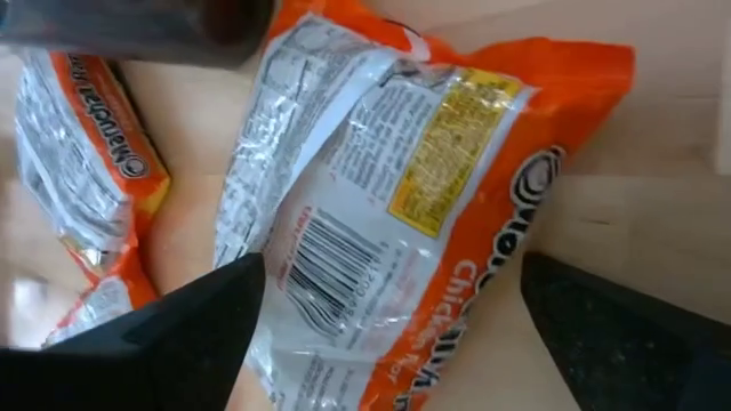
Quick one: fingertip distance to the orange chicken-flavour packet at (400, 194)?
2.8cm

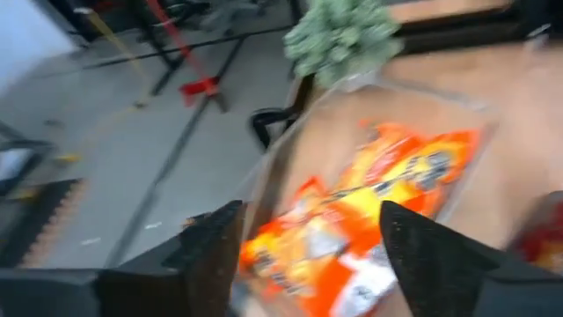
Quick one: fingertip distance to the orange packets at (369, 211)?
9.4cm

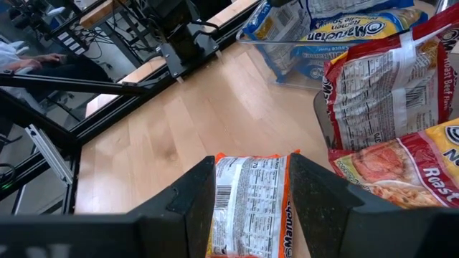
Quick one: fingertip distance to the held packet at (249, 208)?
17.1cm

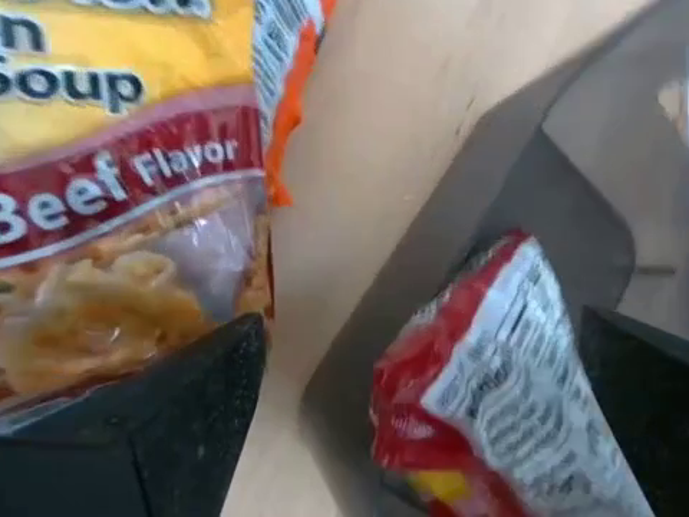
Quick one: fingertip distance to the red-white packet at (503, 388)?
3.3cm

